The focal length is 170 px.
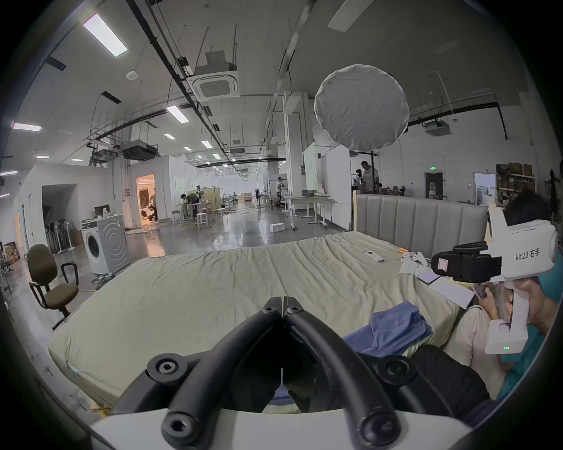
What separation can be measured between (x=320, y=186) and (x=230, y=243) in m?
2.60

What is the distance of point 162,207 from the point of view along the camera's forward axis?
6.07 metres

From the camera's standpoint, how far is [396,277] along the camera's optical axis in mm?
653

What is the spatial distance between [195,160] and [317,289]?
8.68 m

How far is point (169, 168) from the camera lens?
19.353ft

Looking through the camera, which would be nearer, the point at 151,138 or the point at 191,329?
the point at 191,329

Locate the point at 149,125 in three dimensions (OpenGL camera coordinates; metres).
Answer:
(-5.917, 4.475, -4.976)

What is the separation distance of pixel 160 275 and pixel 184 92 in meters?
4.36

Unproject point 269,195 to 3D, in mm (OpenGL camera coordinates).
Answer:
(-607, 1445, -7813)

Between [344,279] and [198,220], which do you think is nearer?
[344,279]

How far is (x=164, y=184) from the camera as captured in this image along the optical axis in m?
5.95

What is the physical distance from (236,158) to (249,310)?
853.0 centimetres

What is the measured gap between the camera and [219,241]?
11.008ft

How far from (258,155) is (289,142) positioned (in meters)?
2.53

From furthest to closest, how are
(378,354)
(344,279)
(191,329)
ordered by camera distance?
(344,279)
(191,329)
(378,354)

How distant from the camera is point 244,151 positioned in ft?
25.48

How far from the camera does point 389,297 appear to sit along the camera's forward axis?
20.94 inches

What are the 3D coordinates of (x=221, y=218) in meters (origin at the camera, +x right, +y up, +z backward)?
(-2.283, 0.255, -6.064)

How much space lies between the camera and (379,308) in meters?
0.48

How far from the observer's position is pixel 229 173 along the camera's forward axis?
7562mm

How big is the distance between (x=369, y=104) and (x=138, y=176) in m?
8.61

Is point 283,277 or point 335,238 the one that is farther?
point 335,238

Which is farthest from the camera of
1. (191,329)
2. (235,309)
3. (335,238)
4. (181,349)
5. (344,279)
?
(335,238)
